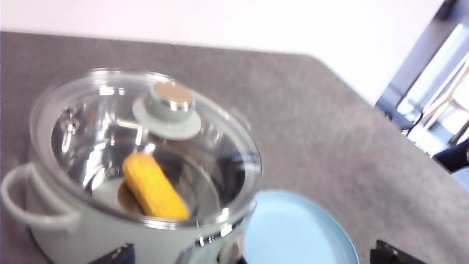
Input: does the corn fall within 0.6 metres of gripper tips
Output: yes
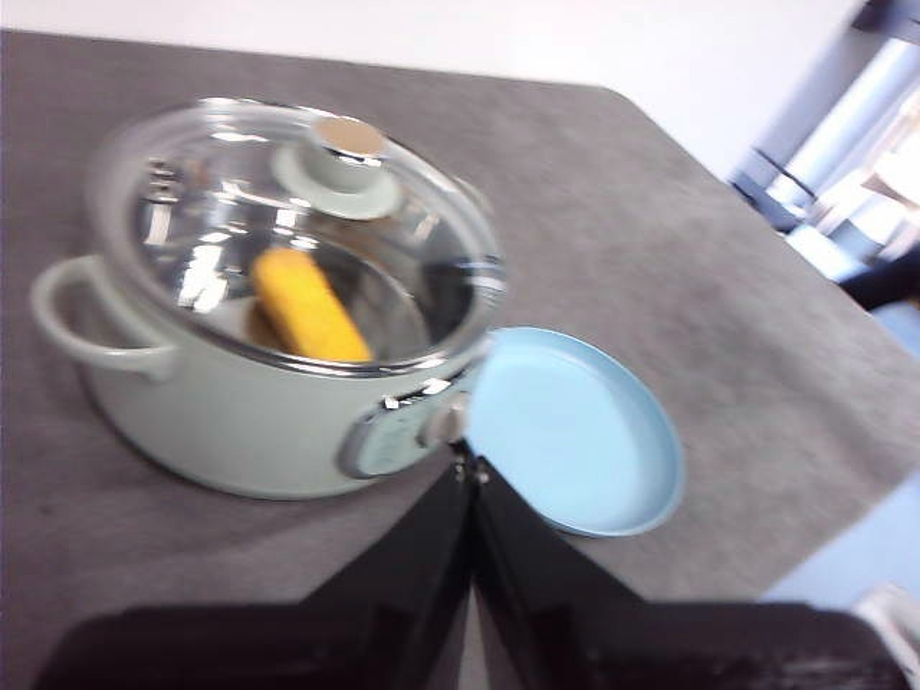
Input: does the corn located at x=309, y=304 fall within 0.13 metres of gripper tips
Output: no
